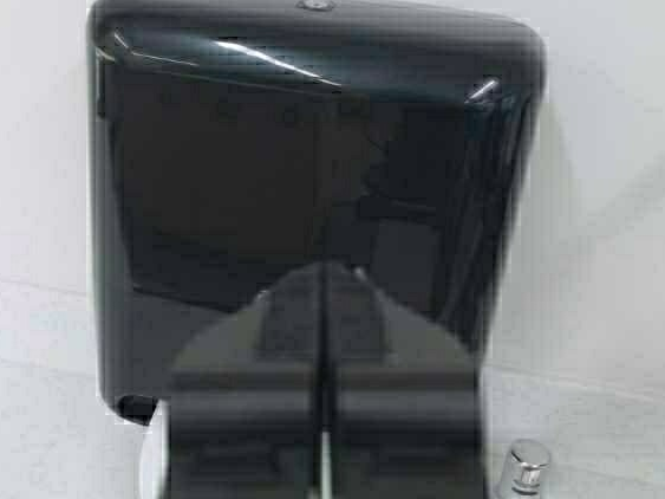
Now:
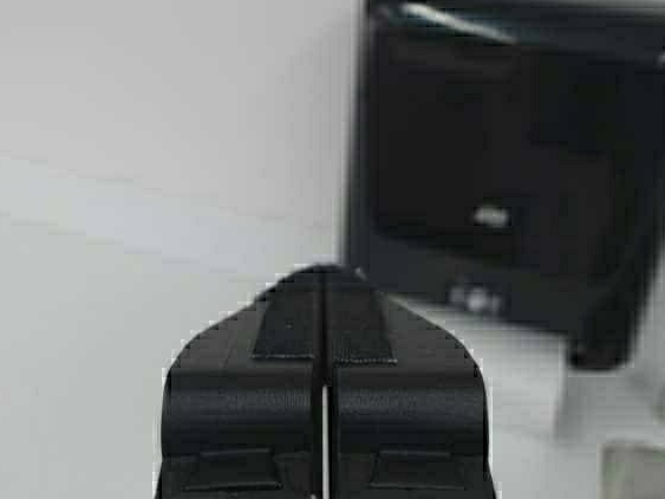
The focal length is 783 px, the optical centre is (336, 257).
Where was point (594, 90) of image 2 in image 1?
[391, 138]
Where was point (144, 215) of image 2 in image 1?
out of view
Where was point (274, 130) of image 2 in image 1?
[28, 176]
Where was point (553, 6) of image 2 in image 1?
[335, 29]
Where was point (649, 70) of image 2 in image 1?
[456, 112]
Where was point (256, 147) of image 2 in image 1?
[8, 197]
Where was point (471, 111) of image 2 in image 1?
[240, 167]
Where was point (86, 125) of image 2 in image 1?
out of view
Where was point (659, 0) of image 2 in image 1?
[472, 18]
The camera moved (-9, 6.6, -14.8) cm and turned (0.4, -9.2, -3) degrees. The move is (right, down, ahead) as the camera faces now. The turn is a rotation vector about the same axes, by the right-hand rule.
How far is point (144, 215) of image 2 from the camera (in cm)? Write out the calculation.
In image 1: out of view, so can't triangulate
Depth by eye ≈ 101.8 cm
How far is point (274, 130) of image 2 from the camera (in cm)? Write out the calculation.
In image 1: (28, 176)
Lens distortion: small
With the camera's turn undone = (28, 176) rotated by (-0.4, 9.2, 3) degrees = (170, 173)
Parallax in x = 170 − 274 = -104 px
Pixels from centre = 170 − 336 = -166 px
Depth = (focal length × move right − pixels from centre × move ahead) ÷ parallax = (783 × (-9) − (-166) × (-14.8)) ÷ (-104) = (-7047 − 2456.8) ÷ (-104) = -9503.8 ÷ (-104) = 91.4 cm
